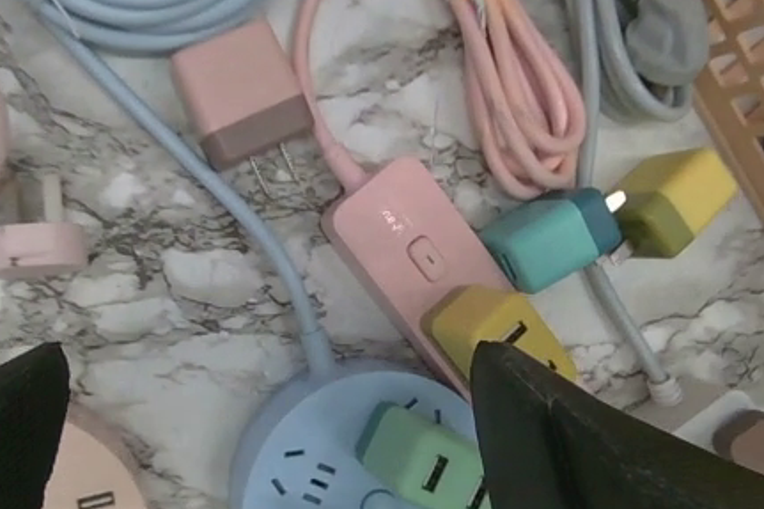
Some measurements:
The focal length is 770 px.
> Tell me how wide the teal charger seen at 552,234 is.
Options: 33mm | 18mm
33mm
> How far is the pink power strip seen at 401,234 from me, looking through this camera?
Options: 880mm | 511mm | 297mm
297mm
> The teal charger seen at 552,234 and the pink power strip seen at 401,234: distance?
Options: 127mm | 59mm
59mm
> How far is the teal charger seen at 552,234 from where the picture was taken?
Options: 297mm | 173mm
297mm
